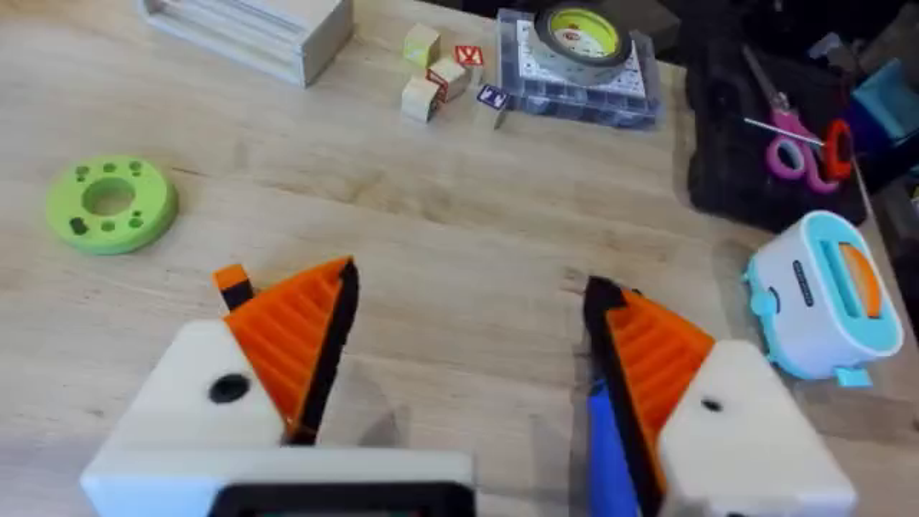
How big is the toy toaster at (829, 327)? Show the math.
Real size: about 14.1 cm
Edge pixels: (787, 228), (854, 385)
Apparent size = sqrt((854 - 787)^2 + (385 - 228)^2) = 171 px
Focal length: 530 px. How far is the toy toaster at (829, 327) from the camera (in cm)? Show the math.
Distance = focal length * real size / apparent size = 530 * 14.1 / 171 = 43.7 cm
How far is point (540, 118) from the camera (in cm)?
58.8
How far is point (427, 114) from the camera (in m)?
0.54
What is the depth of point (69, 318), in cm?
39.1
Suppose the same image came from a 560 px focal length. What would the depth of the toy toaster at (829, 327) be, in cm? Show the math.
Distance = focal length * real size / apparent size = 560 * 14.1 / 171 = 46.2 cm
